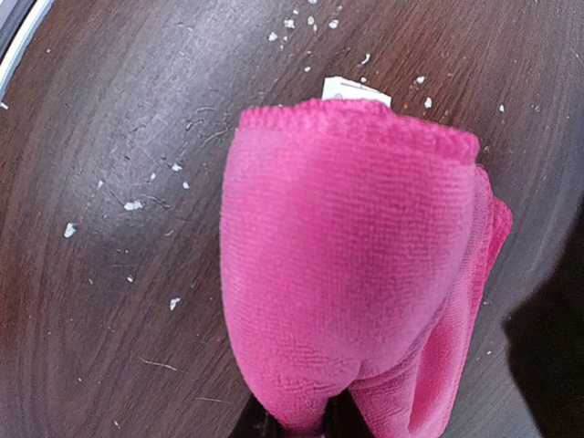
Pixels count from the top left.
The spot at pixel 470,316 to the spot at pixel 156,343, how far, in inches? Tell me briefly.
Going straight from the spot at pixel 470,316 to the spot at pixel 156,343 covers 5.3 in.
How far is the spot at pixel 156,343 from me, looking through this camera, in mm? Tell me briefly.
Relative to the camera, the spot at pixel 156,343 sits at a depth of 115 mm.
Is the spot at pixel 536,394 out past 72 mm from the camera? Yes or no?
yes
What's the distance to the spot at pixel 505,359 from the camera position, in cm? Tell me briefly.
The spot at pixel 505,359 is at a depth of 14.1 cm.
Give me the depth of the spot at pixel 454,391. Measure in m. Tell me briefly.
The spot at pixel 454,391 lies at roughly 0.123 m from the camera.
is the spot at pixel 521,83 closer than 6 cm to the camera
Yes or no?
no
